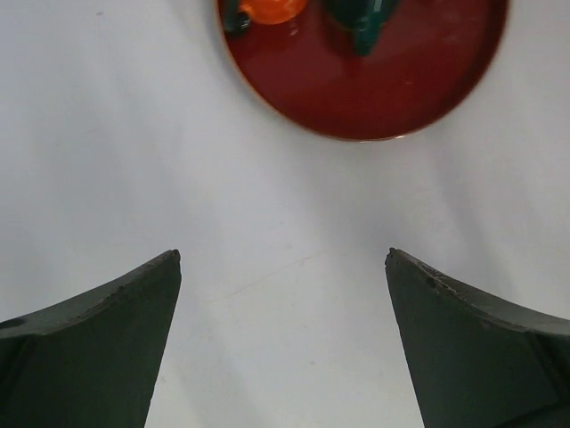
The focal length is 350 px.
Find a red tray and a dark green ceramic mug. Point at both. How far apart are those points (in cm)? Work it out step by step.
Red tray: pixel (436, 48), depth ≈ 37.1 cm
Dark green ceramic mug: pixel (361, 17), depth ≈ 33.9 cm
Offset across the image ≈ 9.0 cm
Depth offset = 37.1 - 33.9 = 3.2 cm
Distance = sqrt(offset across the image^2 + depth offset^2) = sqrt(9.0^2 + 3.2^2) = 9.6 cm
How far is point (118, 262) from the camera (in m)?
0.385
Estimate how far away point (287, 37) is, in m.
0.372
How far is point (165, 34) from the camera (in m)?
0.374
